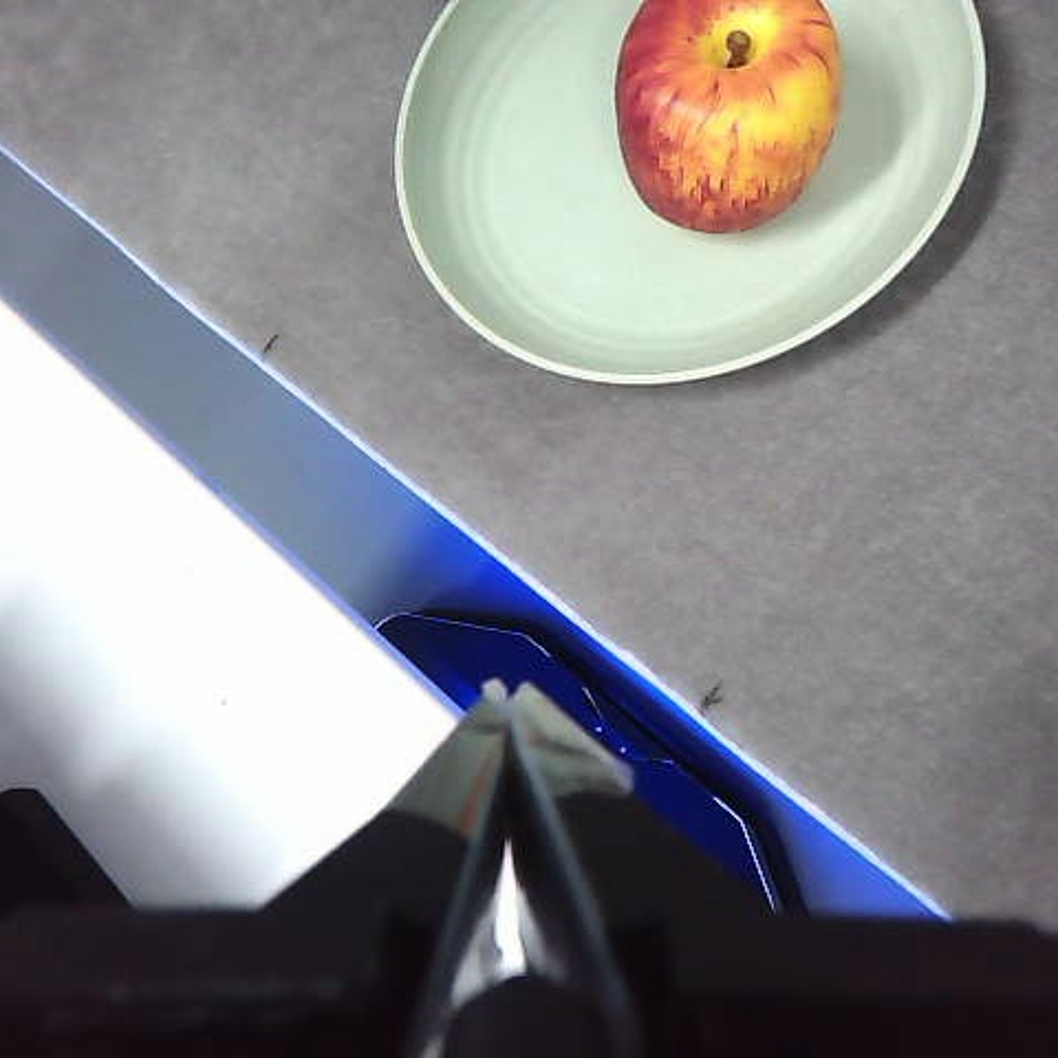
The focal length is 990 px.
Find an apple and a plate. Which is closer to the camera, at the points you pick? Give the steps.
Apple: at (726, 106), depth ≈ 28.7 cm
Plate: at (538, 221), depth ≈ 37.2 cm
Comparison: 28.7 < 37.2
Closer to the camera: apple
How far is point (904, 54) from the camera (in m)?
0.339
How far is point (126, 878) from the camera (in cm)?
36.6
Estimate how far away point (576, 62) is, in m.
0.383
